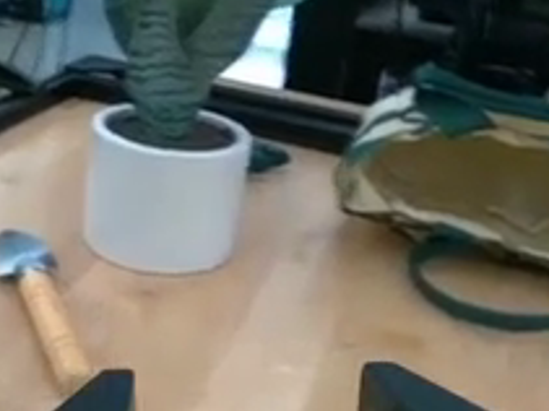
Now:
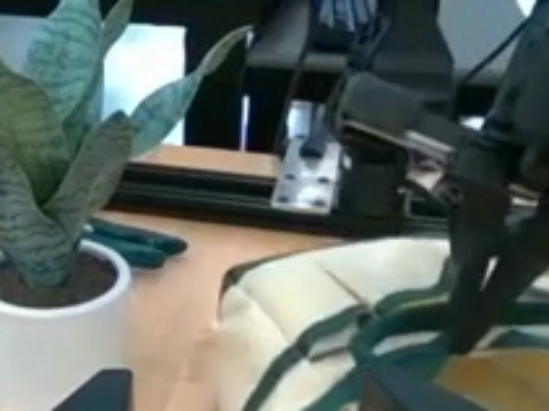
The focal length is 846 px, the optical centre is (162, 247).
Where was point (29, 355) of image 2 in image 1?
[144, 199]
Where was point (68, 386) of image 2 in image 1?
[177, 236]
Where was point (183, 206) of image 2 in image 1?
[287, 129]
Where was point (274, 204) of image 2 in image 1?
hidden
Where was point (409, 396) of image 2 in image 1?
on the gripper
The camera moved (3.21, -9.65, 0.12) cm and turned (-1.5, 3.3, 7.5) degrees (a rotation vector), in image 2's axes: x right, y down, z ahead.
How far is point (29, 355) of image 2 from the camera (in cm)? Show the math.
Same point in image 1: (144, 199)
Lens distortion: small
Without the rotation = (144, 199) rotated by (1.5, -3.3, -7.5) degrees = (88, 183)
Parallax in y = 183 - 355 = -172 px
Pixels from centre = 183 - 247 = -64 px
Depth = (focal length * move down - pixels from centre * move ahead) / parallax = (846 * (-9.65) - (-64) * 0.12) / (-172) = (-8163.9 - (-7.68)) / (-172) = -8156.22 / (-172) = 47.4 cm
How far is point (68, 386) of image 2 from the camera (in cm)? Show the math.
Same point in image 1: (177, 236)
Lens distortion: small
Without the rotation = (177, 236) rotated by (1.5, -3.3, -7.5) degrees = (125, 215)
Parallax in y = 215 - 386 = -171 px
Pixels from centre = 215 - 247 = -32 px
Depth = (focal length * move down - pixels from centre * move ahead) / parallax = (846 * (-9.65) - (-32) * 0.12) / (-171) = (-8163.9 - (-3.84)) / (-171) = -8160.06 / (-171) = 47.7 cm
